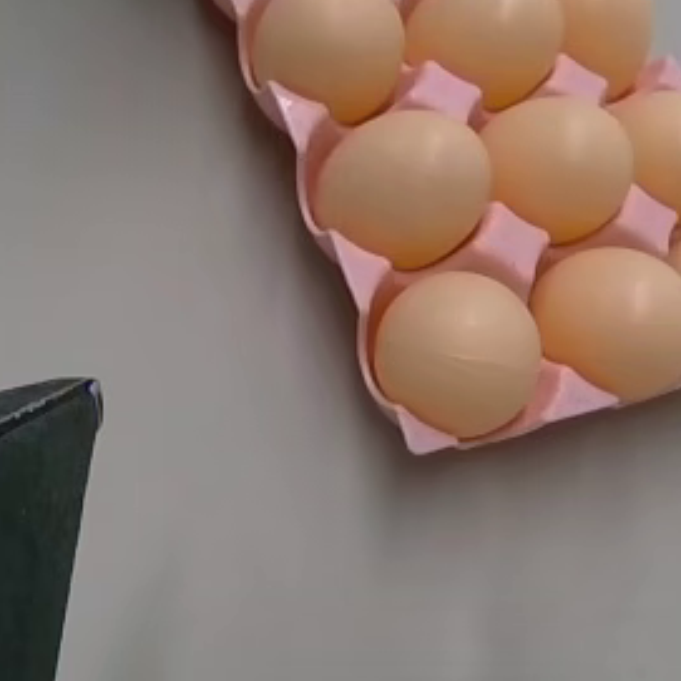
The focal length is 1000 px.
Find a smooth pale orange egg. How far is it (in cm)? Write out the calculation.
Position in the image: (458, 337)
Edges: (383, 314), (534, 389)
Apparent size = sqrt((534 - 383)^2 + (389 - 314)^2) = 169 px
Real size ≈ 3.8 cm
Depth = focal length * real size / apparent size = 1000 * 3.8 / 169 = 22.5 cm
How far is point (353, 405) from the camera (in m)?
0.25
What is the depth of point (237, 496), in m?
0.22
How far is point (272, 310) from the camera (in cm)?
25.5
